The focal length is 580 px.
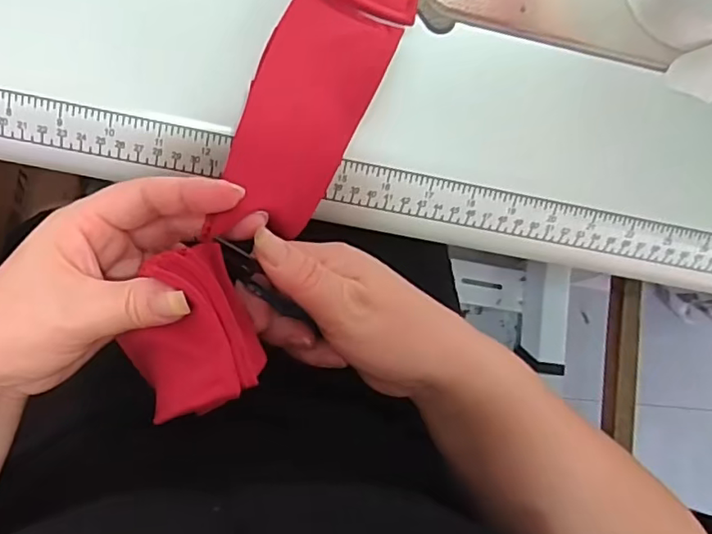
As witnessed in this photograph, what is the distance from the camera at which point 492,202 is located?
351 millimetres

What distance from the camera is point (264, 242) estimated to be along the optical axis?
25.2 cm

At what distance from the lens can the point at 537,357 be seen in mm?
1071

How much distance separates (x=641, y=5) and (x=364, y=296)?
0.254 meters

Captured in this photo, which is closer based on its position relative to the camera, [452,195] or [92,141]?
[92,141]

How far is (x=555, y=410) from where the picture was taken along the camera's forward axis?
0.304 m

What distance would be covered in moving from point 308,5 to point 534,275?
86.0 cm

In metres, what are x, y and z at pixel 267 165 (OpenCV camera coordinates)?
(-0.043, -0.047, 0.270)

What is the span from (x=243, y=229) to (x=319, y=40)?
12.3 centimetres

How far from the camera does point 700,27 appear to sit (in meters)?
0.378

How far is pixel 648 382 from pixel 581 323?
0.212 meters

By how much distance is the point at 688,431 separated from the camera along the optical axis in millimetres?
1189

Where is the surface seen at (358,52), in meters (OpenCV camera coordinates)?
(-0.001, -0.116, 0.321)

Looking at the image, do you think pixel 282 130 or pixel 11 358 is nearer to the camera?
pixel 11 358

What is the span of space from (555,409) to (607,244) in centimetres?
12.3

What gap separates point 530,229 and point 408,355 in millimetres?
139

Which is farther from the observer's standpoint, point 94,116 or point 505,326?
point 505,326

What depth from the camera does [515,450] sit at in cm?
29.9

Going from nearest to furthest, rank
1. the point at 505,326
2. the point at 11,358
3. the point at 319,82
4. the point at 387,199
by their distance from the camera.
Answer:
the point at 11,358 < the point at 319,82 < the point at 387,199 < the point at 505,326

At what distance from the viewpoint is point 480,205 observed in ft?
1.150

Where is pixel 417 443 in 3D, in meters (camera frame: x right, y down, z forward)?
(0.032, 0.099, 0.332)

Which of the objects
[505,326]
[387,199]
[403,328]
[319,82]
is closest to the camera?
[403,328]

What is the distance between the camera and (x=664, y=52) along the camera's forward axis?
388 millimetres
